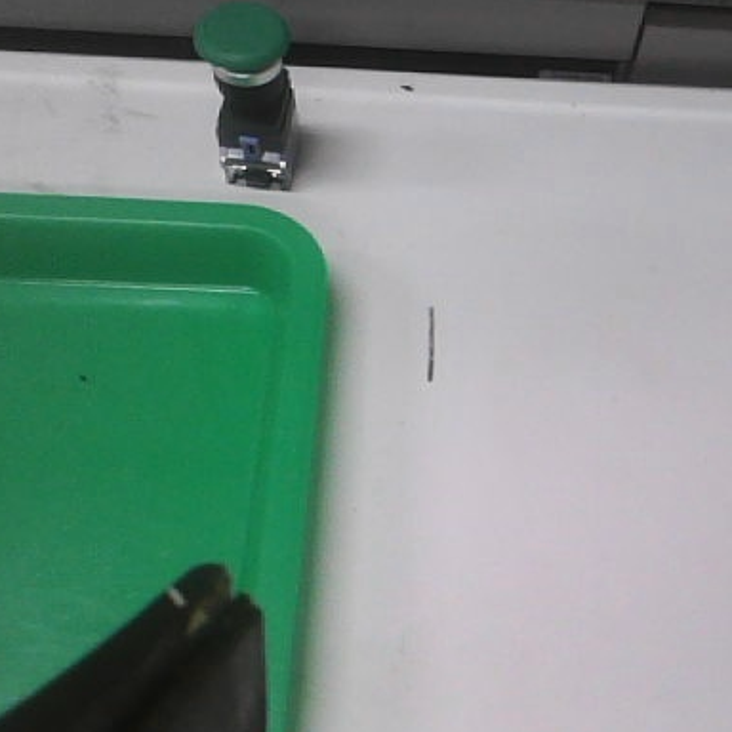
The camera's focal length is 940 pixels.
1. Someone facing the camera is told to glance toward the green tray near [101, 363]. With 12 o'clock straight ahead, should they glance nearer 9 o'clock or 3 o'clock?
3 o'clock.
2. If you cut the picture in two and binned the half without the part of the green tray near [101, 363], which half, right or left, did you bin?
Right.
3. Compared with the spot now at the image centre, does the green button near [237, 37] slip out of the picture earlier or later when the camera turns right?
Earlier.
